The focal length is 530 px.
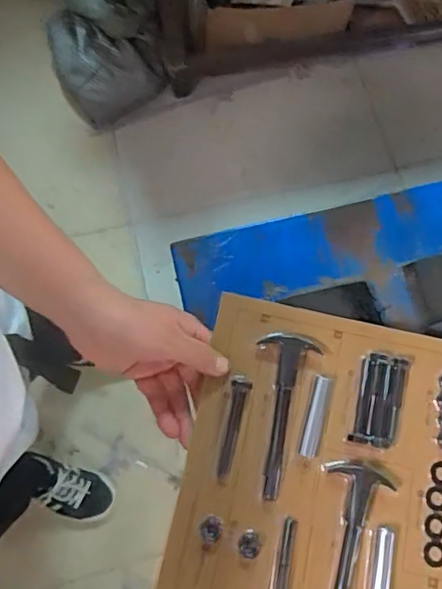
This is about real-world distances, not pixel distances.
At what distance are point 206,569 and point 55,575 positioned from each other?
1.123m

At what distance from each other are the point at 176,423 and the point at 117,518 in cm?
105.0

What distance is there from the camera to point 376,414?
48.9 centimetres

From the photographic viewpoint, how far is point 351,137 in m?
1.698

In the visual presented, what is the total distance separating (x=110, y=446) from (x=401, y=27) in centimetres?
167.3

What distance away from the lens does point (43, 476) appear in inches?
53.96

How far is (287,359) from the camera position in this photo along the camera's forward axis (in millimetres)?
494

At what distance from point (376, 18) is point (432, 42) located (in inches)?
9.20

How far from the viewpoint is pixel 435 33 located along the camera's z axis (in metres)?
1.743

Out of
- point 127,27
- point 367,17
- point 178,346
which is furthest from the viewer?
point 367,17

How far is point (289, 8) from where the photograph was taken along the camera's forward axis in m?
1.474

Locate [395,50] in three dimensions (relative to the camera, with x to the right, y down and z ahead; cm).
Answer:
(65.9, -91.8, 185.4)

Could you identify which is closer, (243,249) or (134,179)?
(243,249)

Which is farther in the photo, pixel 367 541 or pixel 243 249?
pixel 243 249

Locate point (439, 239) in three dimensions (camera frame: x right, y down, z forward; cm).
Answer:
(24.5, -6.3, 57.4)

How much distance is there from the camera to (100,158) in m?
1.666

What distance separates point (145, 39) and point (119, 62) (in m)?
0.108

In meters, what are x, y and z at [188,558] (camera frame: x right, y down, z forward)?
(-0.023, 0.210, 0.474)

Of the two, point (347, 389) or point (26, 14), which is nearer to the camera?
point (347, 389)

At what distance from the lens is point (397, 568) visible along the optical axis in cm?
47.1

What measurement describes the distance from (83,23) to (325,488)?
5.268ft

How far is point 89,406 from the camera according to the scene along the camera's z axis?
4.809 ft

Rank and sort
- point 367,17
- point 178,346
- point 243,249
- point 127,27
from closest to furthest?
point 178,346 → point 243,249 → point 127,27 → point 367,17
